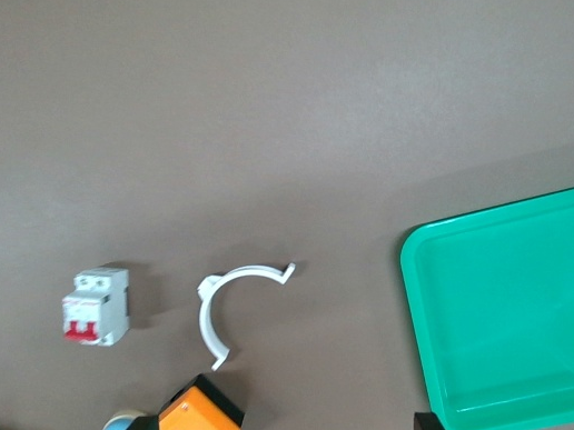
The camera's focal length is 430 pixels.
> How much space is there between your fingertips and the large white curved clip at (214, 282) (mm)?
331
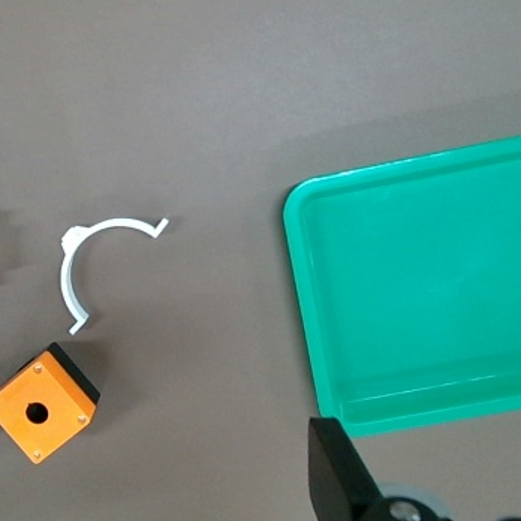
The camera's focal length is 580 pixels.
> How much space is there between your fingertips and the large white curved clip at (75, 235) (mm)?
433
